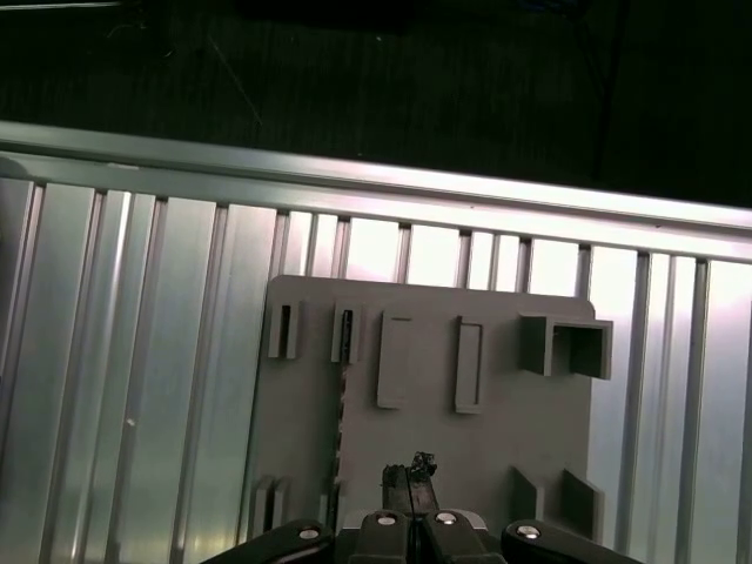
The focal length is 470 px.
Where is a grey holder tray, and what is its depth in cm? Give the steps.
Position in the image: (465, 376)
Endpoints: (256, 405), (589, 422)
Size in pixels = √((589 − 256)² + (422 − 405)²) = 333 px
True size ≈ 20.9 cm
Depth = focal length × true size ÷ size in pixels = 470 × 20.9 ÷ 333 = 29.5 cm
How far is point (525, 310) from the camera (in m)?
0.29
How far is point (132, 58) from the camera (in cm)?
112.1
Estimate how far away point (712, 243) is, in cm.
30.6
